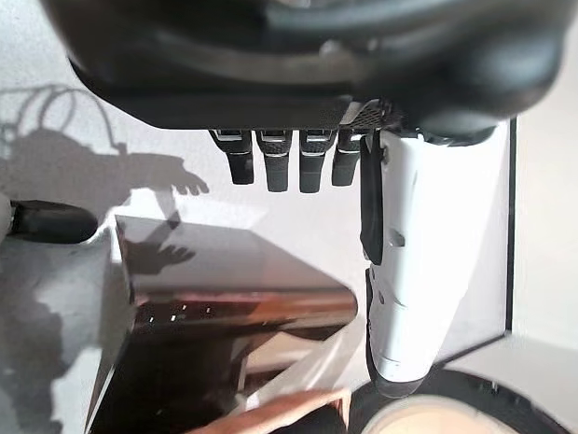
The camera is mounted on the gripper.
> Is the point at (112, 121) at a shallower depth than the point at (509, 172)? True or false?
True.
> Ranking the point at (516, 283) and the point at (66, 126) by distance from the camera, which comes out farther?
point at (516, 283)
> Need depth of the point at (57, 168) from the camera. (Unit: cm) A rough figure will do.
51
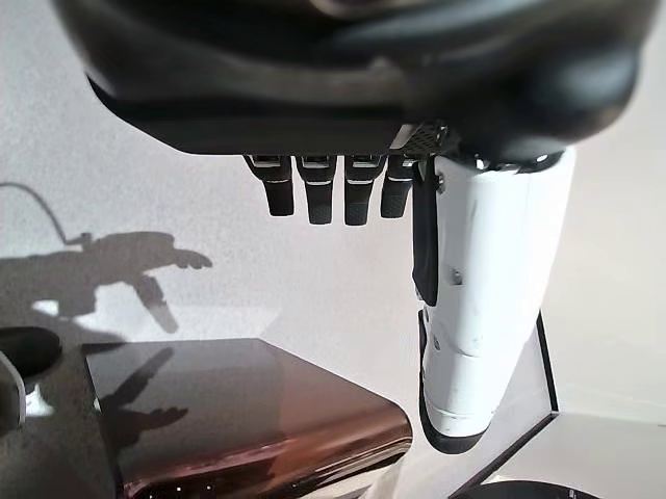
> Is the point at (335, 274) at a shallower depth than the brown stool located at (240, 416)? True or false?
False.
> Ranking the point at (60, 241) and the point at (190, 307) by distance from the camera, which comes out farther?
point at (190, 307)
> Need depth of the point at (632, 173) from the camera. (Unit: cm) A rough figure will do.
134
